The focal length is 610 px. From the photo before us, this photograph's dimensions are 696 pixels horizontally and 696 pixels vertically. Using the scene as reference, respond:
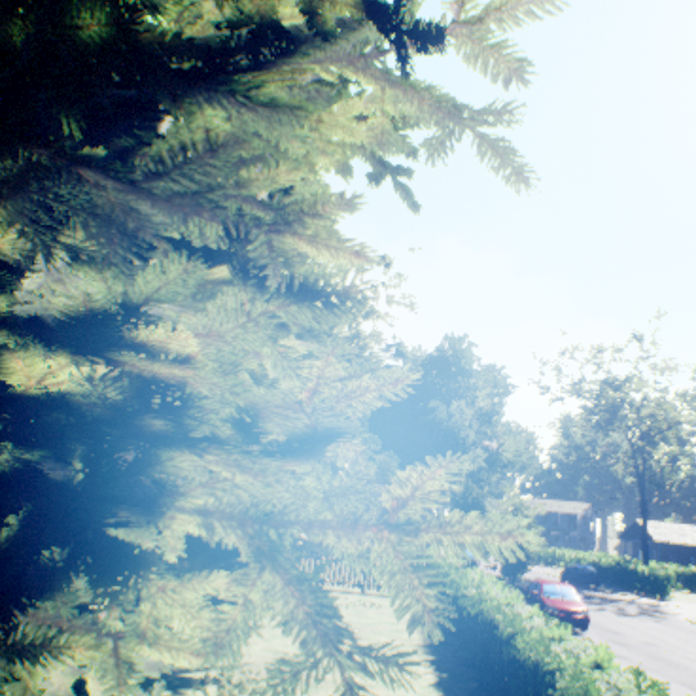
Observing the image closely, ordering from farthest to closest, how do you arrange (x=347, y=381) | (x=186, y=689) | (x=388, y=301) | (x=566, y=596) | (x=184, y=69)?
(x=388, y=301), (x=566, y=596), (x=186, y=689), (x=347, y=381), (x=184, y=69)

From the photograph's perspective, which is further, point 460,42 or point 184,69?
point 184,69

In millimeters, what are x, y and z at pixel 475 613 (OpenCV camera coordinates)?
(3299, 6821, 14757)

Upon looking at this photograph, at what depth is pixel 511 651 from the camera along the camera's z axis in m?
10.1

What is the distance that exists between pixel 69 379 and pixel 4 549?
107 centimetres

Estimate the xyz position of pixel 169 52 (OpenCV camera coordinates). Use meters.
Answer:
(-0.81, -1.39, 3.15)

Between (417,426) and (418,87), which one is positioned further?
(417,426)

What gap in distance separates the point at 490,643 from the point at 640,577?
126 feet

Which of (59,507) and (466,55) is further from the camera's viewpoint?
(466,55)

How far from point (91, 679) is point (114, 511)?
2.31 metres

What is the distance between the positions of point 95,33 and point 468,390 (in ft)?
246

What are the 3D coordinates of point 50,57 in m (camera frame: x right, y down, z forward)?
(-1.21, -1.20, 2.86)

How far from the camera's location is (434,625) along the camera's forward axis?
2849 millimetres

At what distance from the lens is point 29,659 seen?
113 inches

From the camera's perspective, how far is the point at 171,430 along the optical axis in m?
3.16

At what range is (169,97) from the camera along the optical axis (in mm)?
3148

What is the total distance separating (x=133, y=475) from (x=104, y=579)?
52 cm

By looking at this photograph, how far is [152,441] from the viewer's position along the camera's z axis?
10.7ft

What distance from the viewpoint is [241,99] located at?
3.84 meters

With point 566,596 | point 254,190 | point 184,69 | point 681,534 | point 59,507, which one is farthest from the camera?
point 681,534

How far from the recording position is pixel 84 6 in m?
3.09

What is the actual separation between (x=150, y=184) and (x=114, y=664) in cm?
252

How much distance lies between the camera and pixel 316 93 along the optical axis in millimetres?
6566
